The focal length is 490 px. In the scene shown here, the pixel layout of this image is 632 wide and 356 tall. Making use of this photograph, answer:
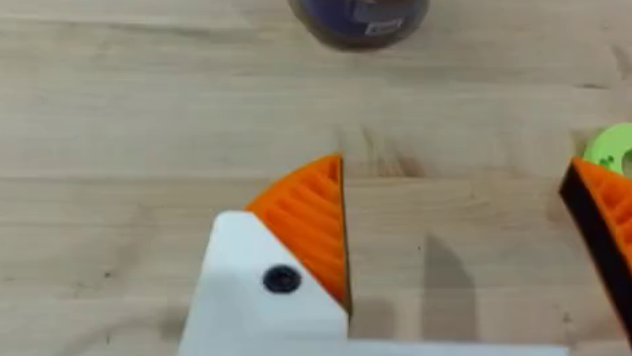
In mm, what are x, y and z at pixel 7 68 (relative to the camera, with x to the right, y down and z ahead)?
(-213, -75, 345)

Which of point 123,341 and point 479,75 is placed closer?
point 123,341

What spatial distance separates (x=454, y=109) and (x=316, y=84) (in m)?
0.107

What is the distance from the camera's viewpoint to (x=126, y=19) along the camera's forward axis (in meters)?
0.361

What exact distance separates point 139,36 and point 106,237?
0.146m

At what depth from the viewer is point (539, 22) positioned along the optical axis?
394 millimetres

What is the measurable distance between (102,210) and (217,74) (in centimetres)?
12.2

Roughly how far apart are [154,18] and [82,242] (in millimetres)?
168

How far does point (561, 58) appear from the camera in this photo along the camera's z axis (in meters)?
0.387

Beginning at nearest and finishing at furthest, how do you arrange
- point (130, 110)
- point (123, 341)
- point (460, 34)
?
point (123, 341) < point (130, 110) < point (460, 34)

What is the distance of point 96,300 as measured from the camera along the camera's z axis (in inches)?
12.18

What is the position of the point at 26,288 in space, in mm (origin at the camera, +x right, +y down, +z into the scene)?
(-179, 68, 308)

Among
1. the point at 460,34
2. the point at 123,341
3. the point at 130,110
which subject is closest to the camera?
the point at 123,341

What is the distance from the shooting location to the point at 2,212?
0.318 m

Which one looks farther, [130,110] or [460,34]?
[460,34]

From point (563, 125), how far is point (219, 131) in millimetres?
261

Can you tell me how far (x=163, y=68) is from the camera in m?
0.354

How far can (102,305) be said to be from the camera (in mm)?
309

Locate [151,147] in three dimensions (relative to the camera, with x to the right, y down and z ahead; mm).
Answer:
(-112, -21, 338)

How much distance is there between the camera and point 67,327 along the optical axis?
30.5 centimetres

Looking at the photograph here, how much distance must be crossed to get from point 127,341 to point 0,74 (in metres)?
0.203

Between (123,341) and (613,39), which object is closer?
(123,341)

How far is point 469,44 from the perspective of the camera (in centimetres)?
38.1
